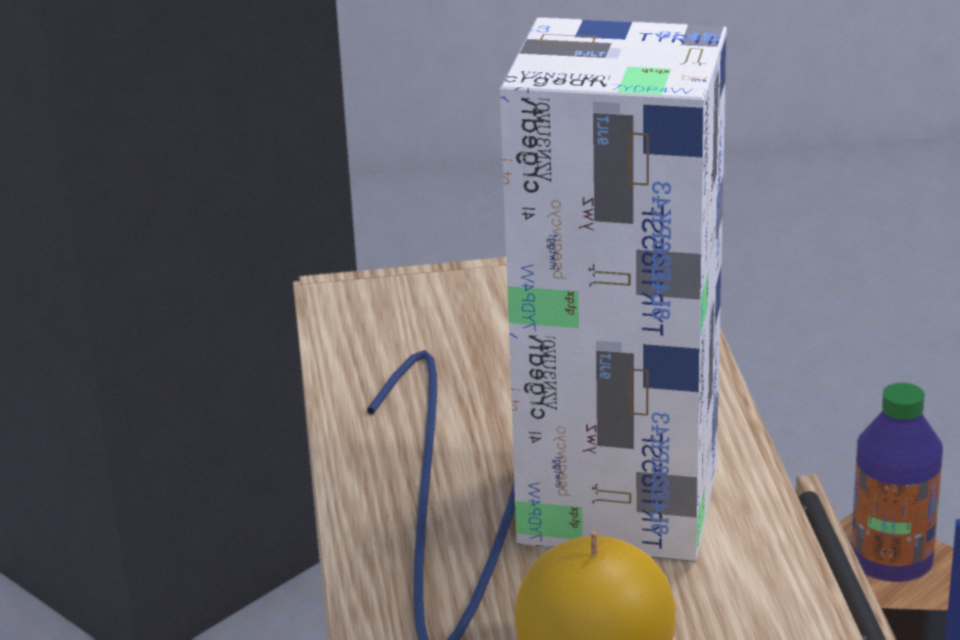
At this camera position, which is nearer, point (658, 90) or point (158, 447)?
point (658, 90)

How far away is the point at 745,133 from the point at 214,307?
1.775m

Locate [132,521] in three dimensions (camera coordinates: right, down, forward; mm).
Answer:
(-466, 270, 2806)

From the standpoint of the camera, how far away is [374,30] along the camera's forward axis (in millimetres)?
4112

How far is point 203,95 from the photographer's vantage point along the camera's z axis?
264.8 centimetres

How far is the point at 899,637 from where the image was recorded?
4.900ft

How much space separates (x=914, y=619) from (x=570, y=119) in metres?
0.829

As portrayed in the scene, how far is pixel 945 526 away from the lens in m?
3.138

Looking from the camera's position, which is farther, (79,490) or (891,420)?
(79,490)

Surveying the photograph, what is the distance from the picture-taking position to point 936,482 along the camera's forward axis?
1.532 metres

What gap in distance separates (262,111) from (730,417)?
1.831 m

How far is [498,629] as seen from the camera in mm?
843

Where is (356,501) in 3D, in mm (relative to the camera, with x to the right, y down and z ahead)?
(-55, 80, 925)

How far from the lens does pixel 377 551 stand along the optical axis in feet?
2.926

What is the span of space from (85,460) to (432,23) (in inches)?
62.85

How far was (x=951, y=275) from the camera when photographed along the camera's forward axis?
3.804 metres
